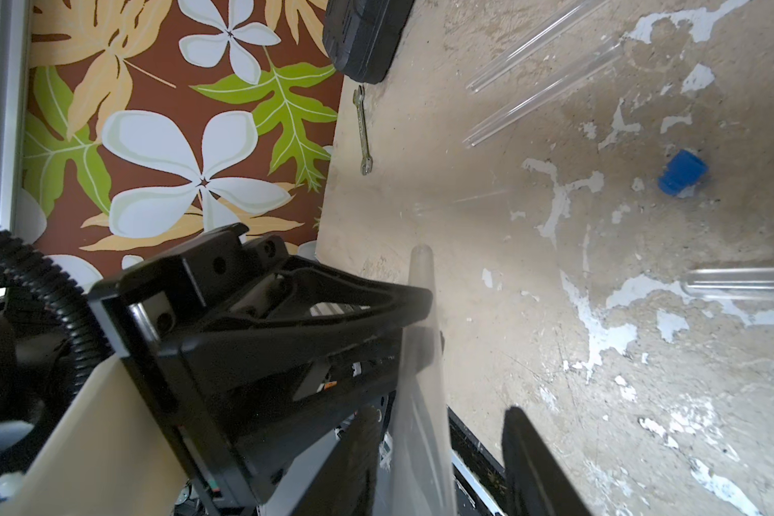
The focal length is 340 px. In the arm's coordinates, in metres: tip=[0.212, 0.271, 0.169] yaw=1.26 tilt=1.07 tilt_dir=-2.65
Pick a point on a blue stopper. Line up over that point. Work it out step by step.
Blue stopper: at (685, 168)
Going straight down, the gripper lands at: (667, 367)
Offset right in the image ~ 0.024 m
Offset up in the image ~ 0.098 m
Image right, in the arm's axes = (cos(yaw), sin(yaw)) = (cos(1.26), sin(1.26)) = (0.306, 0.952)
Image up, in the arm's axes = (-sin(yaw), cos(yaw)) = (-0.952, 0.306)
Move = offset right * image right + offset up * image up = 0.024 * (0.306, 0.952) + 0.098 * (-0.952, 0.306) = (-0.086, 0.053) m
New position = tip + move = (0.212, 0.271) + (-0.086, 0.053) = (0.126, 0.324) m
Length of the move = sqrt((-0.086)**2 + 0.053**2) = 0.101 m
Lined up already (within 0.02 m)? 0.101 >= 0.02, so no
